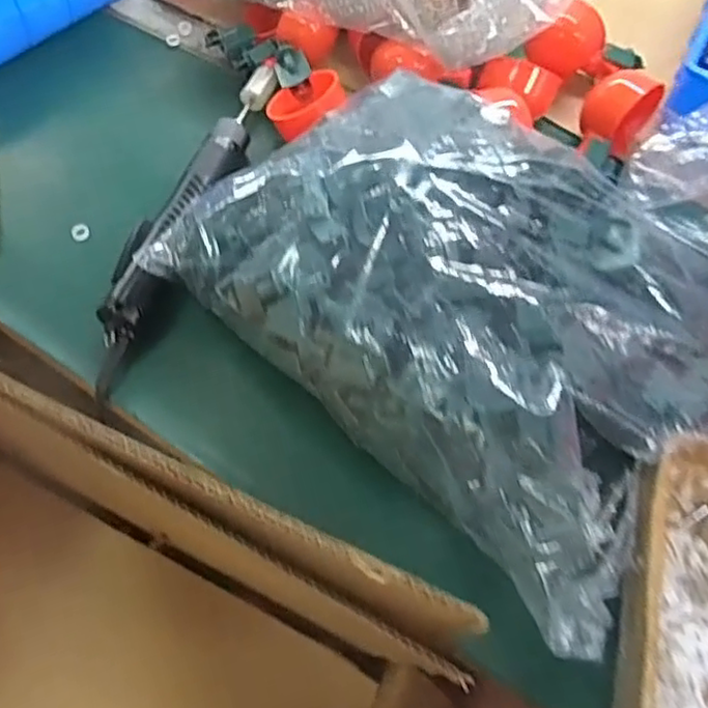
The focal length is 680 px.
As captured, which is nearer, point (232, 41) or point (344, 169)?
point (344, 169)

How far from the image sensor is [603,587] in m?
0.407

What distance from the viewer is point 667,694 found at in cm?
39.6

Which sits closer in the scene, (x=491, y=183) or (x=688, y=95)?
(x=491, y=183)

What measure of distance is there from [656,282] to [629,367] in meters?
0.060

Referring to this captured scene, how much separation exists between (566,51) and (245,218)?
32.9cm

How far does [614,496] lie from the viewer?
0.449 metres

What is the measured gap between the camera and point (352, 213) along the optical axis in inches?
16.73

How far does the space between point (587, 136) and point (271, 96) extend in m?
0.257

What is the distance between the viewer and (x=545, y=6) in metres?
0.503

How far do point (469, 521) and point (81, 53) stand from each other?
533 mm

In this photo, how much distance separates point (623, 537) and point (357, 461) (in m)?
0.158

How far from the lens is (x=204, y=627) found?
0.528 metres

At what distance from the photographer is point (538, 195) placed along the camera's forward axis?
0.427 meters

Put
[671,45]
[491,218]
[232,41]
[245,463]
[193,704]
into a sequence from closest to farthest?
[491,218] → [245,463] → [193,704] → [232,41] → [671,45]

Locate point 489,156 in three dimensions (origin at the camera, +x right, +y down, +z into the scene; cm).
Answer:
(8.1, -12.3, 42.0)

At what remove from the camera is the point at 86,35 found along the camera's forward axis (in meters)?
0.604

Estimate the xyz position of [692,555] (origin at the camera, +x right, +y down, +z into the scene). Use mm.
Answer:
(191, 112, 431)

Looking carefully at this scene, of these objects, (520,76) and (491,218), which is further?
(520,76)

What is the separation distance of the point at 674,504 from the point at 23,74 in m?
0.619

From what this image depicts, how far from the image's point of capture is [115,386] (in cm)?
46.4

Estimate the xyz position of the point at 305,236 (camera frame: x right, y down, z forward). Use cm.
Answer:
(-3.2, -7.4, 41.8)

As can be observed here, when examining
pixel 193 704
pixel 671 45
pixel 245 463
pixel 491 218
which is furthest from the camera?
pixel 671 45
